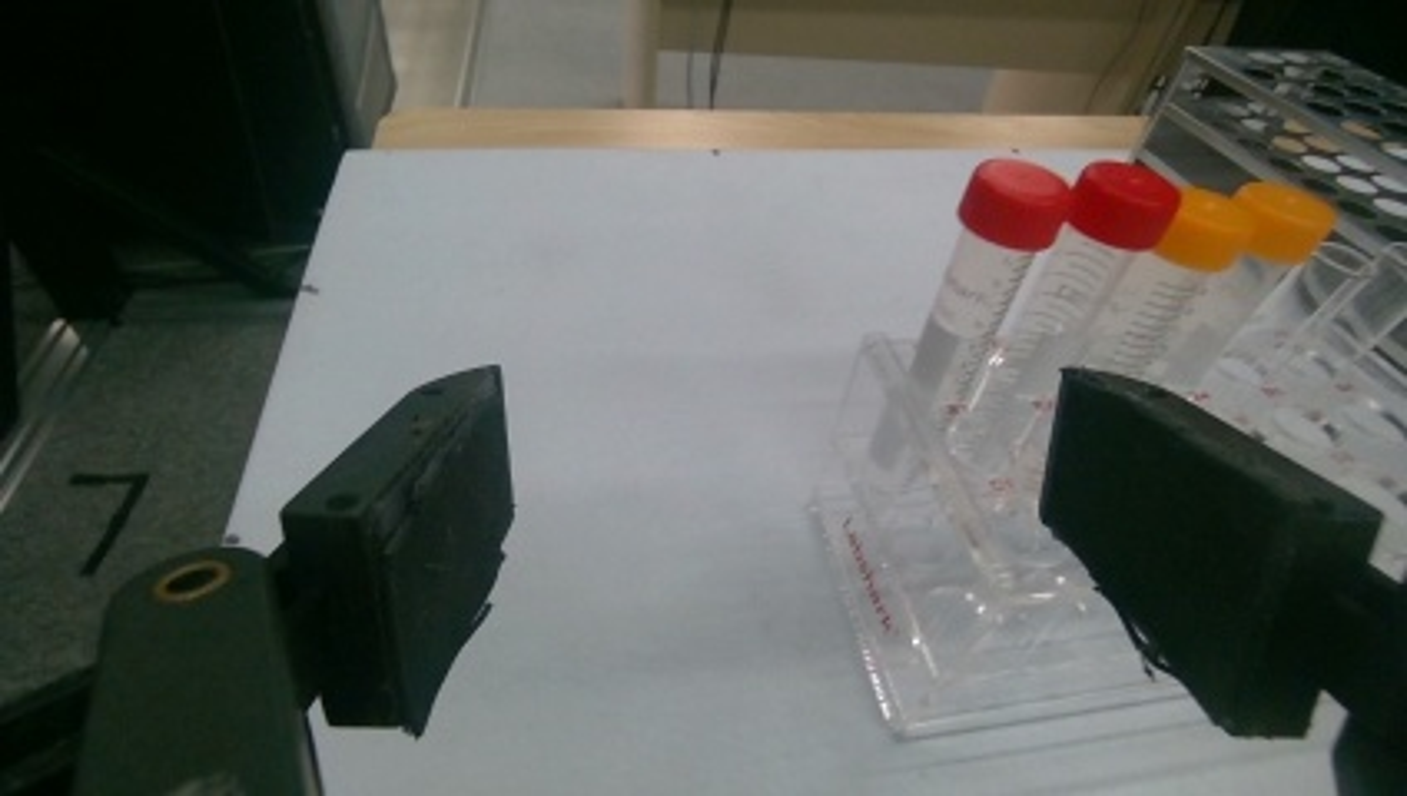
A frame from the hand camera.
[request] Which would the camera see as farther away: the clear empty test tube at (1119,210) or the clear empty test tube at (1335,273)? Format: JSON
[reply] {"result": "clear empty test tube at (1335,273)"}
